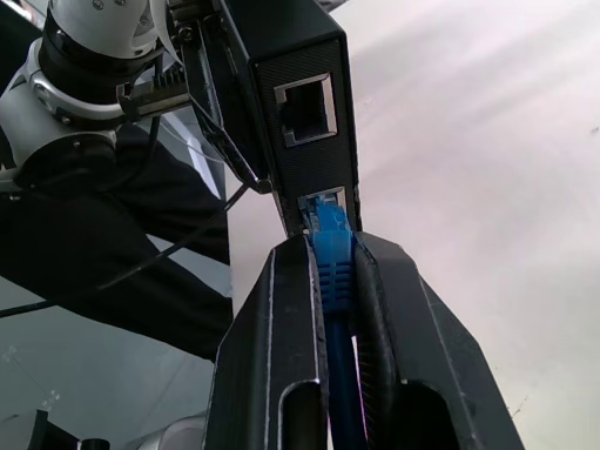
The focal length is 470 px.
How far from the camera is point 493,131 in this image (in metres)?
0.294

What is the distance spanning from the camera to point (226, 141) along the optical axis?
0.121 m

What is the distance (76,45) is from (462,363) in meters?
0.236

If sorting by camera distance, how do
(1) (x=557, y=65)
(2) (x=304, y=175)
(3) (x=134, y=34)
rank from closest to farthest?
1. (2) (x=304, y=175)
2. (3) (x=134, y=34)
3. (1) (x=557, y=65)

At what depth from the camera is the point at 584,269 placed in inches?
8.48

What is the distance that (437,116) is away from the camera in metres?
0.329

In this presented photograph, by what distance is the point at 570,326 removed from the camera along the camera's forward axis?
205 millimetres

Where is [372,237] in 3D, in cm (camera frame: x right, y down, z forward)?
(1.4, 0.3, 9.2)

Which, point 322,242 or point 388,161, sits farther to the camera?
point 388,161

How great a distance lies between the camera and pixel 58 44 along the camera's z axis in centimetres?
23.1

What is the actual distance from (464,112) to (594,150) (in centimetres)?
9.1

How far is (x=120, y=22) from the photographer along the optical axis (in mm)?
215

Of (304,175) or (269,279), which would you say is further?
(304,175)

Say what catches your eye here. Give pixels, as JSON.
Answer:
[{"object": "blue Ethernet cable", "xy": [334, 266]}]

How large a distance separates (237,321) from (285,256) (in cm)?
1.5

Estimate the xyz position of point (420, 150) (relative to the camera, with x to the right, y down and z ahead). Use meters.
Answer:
(0.083, -0.051, 0.318)

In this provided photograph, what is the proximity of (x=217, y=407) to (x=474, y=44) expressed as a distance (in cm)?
36.4

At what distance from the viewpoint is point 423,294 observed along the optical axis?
0.241 feet
